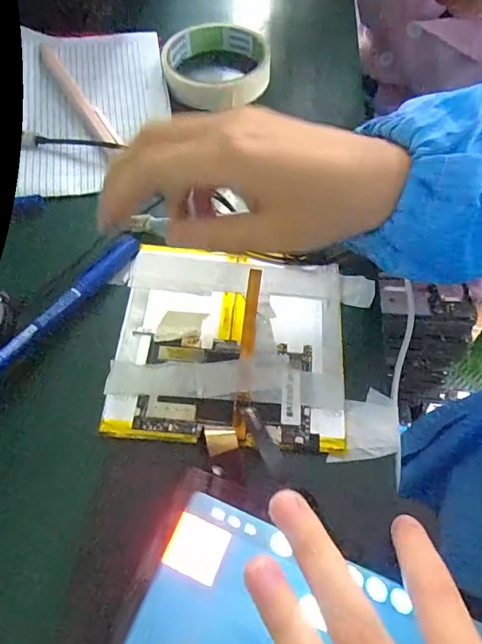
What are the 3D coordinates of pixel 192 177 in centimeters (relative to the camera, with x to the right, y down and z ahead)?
(-2.0, -6.1, 19.6)

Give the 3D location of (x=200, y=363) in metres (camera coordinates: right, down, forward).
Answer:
(-0.023, 0.023, 0.260)

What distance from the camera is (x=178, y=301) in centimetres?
28.3

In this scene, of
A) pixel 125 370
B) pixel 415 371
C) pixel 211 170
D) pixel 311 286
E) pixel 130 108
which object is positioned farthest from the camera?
pixel 415 371

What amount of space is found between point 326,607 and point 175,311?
0.178 meters

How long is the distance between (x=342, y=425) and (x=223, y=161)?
0.477ft

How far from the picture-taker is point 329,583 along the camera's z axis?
150 millimetres

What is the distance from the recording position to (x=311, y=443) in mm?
240

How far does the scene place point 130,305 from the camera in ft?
0.922

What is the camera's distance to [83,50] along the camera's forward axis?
39.0 cm

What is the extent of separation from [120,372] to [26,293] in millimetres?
84

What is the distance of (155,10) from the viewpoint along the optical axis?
689mm

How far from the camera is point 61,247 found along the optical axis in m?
0.310

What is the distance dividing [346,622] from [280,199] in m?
0.156

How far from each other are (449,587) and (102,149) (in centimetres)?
33.5

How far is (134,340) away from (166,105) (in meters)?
0.217

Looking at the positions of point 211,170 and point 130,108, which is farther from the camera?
point 130,108

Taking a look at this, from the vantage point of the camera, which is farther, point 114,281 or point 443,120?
point 114,281

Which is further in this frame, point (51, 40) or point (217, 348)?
point (51, 40)

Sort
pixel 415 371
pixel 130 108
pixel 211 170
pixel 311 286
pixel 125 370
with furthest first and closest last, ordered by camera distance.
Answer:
pixel 415 371 > pixel 130 108 > pixel 311 286 > pixel 125 370 > pixel 211 170

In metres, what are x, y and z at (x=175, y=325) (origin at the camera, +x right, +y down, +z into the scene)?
(-0.039, 0.002, 0.275)

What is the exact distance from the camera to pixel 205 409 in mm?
247

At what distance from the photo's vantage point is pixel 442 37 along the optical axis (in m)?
0.503
